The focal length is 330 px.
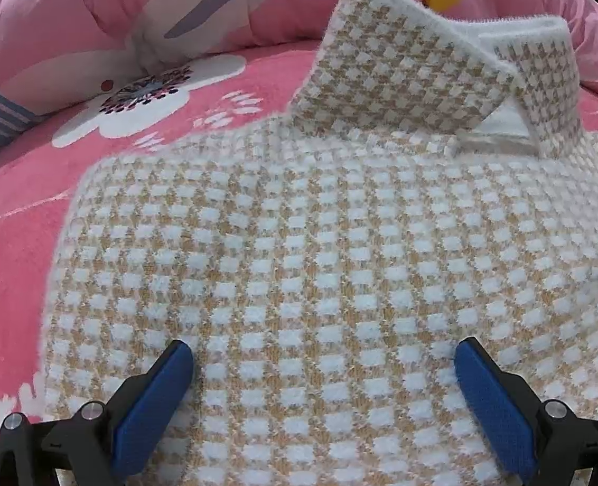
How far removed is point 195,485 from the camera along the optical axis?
0.08m

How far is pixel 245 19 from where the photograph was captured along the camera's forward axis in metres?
0.33

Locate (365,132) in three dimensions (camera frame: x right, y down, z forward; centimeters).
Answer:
(4.1, -7.0, 19.4)

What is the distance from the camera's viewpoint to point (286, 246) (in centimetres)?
13.8

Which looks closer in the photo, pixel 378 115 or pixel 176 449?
pixel 176 449

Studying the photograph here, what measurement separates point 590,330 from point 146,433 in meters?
0.16

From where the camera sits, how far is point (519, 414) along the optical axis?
5.9cm

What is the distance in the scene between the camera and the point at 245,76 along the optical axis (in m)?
0.31

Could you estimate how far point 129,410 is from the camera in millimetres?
68

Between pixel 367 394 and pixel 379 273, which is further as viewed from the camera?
pixel 379 273

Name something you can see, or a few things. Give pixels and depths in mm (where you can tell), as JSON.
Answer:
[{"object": "pink quilt", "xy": [121, 8]}, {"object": "fuzzy tan-and-white checked jacket", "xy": [321, 256], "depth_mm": 132}]

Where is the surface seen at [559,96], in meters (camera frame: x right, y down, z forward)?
(0.187, -0.111, 0.163)

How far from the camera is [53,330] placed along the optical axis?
0.10 meters

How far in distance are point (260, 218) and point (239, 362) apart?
0.07 meters

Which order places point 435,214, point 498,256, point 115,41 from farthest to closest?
1. point 115,41
2. point 435,214
3. point 498,256

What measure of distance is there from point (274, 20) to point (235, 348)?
1.279 feet

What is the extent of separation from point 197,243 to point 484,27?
0.23 meters

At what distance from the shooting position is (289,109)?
207 millimetres
